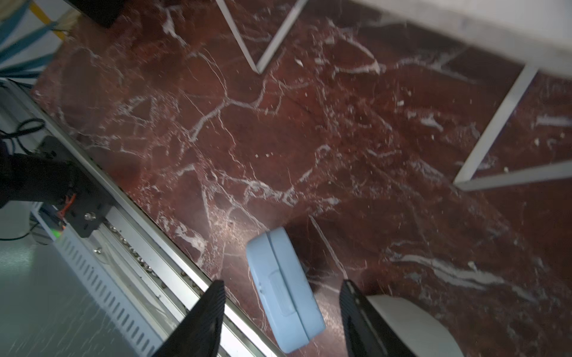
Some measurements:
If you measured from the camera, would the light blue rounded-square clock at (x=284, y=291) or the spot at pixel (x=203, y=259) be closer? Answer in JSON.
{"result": "light blue rounded-square clock at (x=284, y=291)"}
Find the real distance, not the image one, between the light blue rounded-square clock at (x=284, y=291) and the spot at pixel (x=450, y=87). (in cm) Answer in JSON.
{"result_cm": 27.9}
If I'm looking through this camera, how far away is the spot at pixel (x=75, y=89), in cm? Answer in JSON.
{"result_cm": 38.0}
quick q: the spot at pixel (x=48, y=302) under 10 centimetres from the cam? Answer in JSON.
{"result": false}
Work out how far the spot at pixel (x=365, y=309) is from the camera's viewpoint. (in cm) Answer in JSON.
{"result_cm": 7.4}
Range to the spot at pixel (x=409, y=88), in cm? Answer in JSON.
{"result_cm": 24.6}
